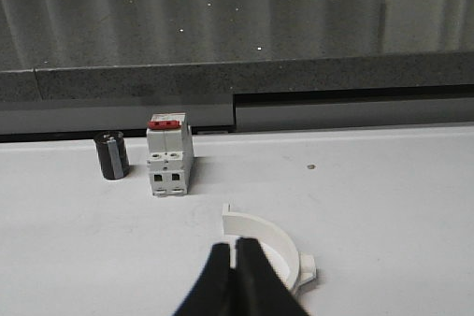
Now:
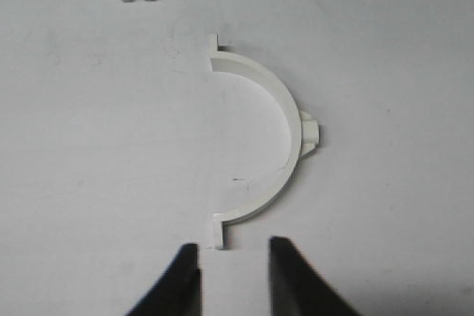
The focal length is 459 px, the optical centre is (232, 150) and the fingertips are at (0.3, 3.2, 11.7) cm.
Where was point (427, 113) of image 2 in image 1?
[413, 260]
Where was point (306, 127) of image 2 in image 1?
[304, 259]
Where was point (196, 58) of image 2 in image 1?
[211, 227]
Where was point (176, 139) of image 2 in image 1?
[187, 277]
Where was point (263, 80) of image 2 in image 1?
[266, 233]
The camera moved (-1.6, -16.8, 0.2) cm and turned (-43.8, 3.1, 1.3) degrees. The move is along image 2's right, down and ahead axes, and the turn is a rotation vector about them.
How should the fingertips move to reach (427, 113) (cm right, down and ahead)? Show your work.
Match in image 1: (413, 260)
Lens distortion: small
With the camera's turn undone = (413, 260) rotated by (43.8, -3.1, -1.3) degrees = (403, -122)
Disparity in y = -122 - 113 = -235 px
Pixels from centre = -122 - 150 = -272 px
Depth = (focal length · move down - pixels from centre · move ahead) / disparity = (459 · (-16.8) - (-272) · 0.2) / (-235) = (-7711.2 - (-54.4)) / (-235) = -7656.8 / (-235) = 32.6 cm
Right of the camera ≈ 13.7 cm
Down from the camera ≈ -2.6 cm
Offset = (right, down, depth) - fingertips = (13.7, -2.6, 32.6) - (0.3, 3.2, 11.7) = (13.4, -5.8, 20.9) cm
Between the fingers? no
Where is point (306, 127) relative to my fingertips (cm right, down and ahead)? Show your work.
Match in image 1: (304, 259)
Lens distortion: small
With the camera's turn undone = (304, 259) rotated by (43.8, -3.1, -1.3) degrees = (283, -121)
Disparity in y = -121 - 127 = -248 px
Pixels from centre = -121 - 150 = -271 px
Depth = (focal length · move down - pixels from centre · move ahead) / disparity = (459 · (-16.8) - (-271) · 0.2) / (-248) = (-7711.2 - (-54.2)) / (-248) = -7657 / (-248) = 30.9 cm
Right of the camera = (x - centre x) · depth / focal length = (306 - 232) · 30.9 / 459 = 5.0 cm
Down from the camera = (y - centre y) · depth / focal length = (127 - 150) · 30.9 / 459 = -1.5 cm
Offset = (right, down, depth) - fingertips = (5.0, -1.5, 30.9) - (0.3, 3.2, 11.7) = (4.7, -4.7, 19.2) cm
Between the fingers? no
